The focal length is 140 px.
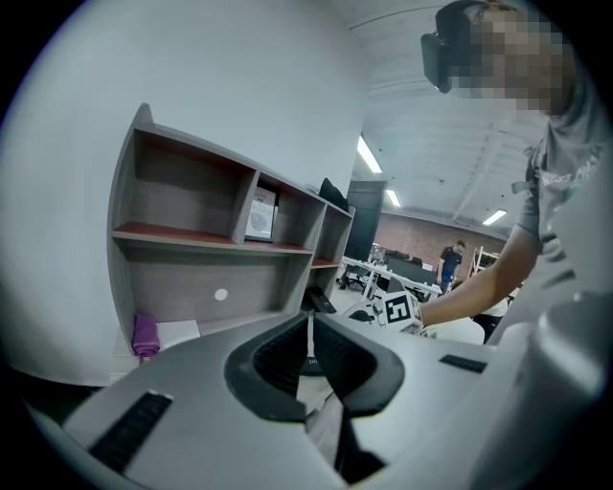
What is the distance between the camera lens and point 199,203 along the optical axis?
1.190 ft

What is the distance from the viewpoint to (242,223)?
0.367 meters

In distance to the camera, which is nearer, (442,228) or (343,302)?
(343,302)

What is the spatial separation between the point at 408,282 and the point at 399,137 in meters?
2.238

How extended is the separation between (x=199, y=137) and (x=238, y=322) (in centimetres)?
66.2

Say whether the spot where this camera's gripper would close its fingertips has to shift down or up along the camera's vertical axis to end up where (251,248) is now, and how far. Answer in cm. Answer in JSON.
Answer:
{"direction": "up", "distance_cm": 4.4}

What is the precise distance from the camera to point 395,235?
420.2cm

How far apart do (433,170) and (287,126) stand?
305.1 centimetres

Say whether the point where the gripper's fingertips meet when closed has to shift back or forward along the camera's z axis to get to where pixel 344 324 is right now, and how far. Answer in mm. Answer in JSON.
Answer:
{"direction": "back", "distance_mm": 21}

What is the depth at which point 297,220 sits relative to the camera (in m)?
0.661

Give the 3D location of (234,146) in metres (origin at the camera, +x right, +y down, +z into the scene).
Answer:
(-0.234, -0.312, 0.379)

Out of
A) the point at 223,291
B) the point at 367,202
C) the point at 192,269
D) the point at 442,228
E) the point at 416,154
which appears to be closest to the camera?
the point at 192,269

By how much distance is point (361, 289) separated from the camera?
3394 millimetres

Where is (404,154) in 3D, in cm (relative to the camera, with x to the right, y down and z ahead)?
(168.7, -158.2, 201.1)

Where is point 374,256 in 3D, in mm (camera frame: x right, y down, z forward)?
(1290, 218, 2684)

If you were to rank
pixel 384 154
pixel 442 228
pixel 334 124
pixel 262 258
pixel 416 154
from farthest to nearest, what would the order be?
pixel 442 228 → pixel 384 154 → pixel 416 154 → pixel 334 124 → pixel 262 258

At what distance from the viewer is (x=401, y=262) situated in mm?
2142

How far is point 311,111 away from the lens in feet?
1.729

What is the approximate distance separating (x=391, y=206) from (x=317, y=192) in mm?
4470

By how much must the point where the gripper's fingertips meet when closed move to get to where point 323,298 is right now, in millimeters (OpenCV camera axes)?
(79, 251, 684)

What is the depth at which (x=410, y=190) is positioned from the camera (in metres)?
3.169

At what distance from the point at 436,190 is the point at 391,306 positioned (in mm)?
3926

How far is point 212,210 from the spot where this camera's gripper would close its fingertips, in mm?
447

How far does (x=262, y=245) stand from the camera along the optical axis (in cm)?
45.0

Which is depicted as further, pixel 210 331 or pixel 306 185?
pixel 306 185

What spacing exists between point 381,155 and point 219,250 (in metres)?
3.029

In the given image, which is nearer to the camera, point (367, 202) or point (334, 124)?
point (334, 124)
